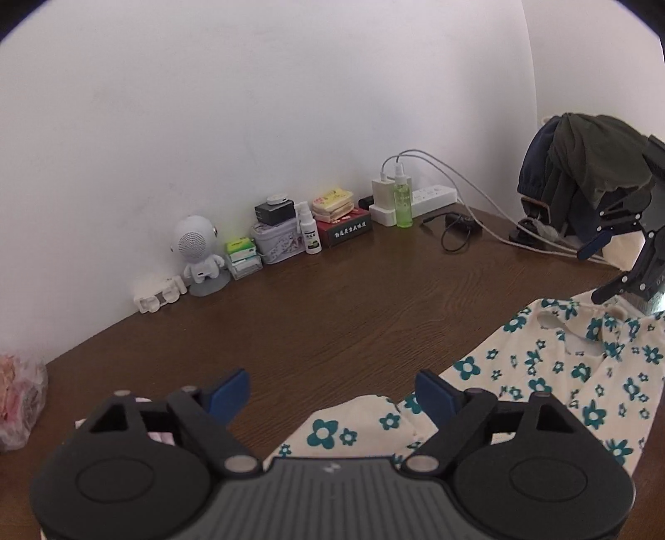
- pixel <296, 368> observed depth: 0.336 m
- pixel <248, 66> observed depth: 0.424 m
- pixel <230, 82> camera range: 0.424 m
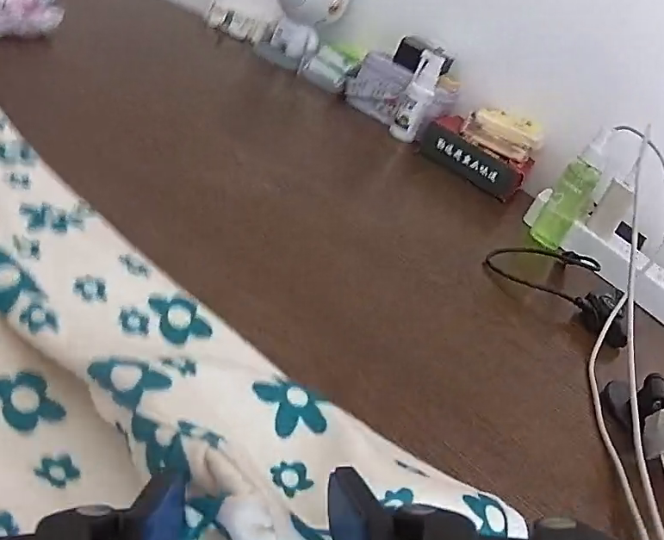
- pixel <630, 431> observed depth: 0.364 m
- pixel <178, 58> observed depth: 0.615 m
- pixel <560, 448> camera range: 0.323 m
